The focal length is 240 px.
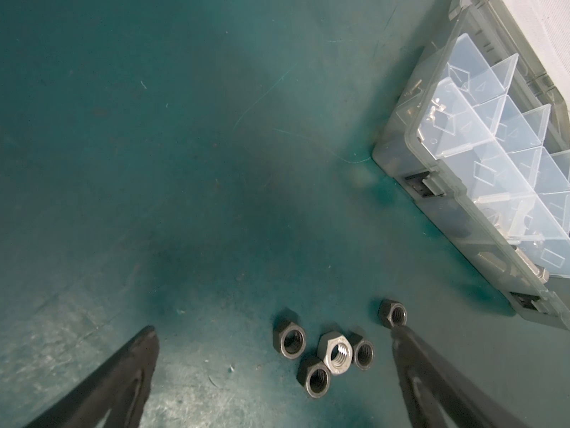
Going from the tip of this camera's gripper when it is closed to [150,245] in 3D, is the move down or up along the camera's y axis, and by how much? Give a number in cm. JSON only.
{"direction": "up", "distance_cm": 3.1}

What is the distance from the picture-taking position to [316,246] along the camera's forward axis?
0.642 feet

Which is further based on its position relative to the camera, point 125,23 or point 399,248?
point 399,248

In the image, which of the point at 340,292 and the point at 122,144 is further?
the point at 340,292

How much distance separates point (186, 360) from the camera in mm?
145

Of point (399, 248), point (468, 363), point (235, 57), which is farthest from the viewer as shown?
point (468, 363)

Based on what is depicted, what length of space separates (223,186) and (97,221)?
7.6 centimetres

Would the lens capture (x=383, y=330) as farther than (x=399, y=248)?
No

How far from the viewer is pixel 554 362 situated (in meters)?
0.337

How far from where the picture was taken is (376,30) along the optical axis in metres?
0.260

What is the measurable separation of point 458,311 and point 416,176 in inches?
5.95

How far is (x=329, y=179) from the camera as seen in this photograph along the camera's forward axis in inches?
8.23

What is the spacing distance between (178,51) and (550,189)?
0.416 metres

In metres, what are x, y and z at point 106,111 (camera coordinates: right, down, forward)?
(-0.109, -0.058, 0.140)

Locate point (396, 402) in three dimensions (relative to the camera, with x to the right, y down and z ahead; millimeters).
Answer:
(94, 150, 214)

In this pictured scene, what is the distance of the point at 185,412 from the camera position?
0.142 meters

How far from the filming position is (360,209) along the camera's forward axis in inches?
8.68

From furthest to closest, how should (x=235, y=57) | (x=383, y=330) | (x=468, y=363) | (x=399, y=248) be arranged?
(x=468, y=363)
(x=399, y=248)
(x=383, y=330)
(x=235, y=57)

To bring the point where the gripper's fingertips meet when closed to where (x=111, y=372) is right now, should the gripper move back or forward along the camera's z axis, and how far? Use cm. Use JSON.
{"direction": "back", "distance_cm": 2.4}

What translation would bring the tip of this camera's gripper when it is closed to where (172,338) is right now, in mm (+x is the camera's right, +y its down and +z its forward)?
(-63, 21, 48)

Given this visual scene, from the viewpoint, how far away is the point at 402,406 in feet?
0.709

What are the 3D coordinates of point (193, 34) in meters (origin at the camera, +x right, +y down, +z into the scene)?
(-0.067, -0.122, 0.169)

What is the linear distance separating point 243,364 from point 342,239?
0.115 m

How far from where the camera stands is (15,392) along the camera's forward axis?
11.1 cm

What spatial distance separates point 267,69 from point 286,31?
0.143 feet

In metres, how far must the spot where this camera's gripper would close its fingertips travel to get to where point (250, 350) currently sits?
0.080

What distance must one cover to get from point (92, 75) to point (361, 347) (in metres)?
0.259
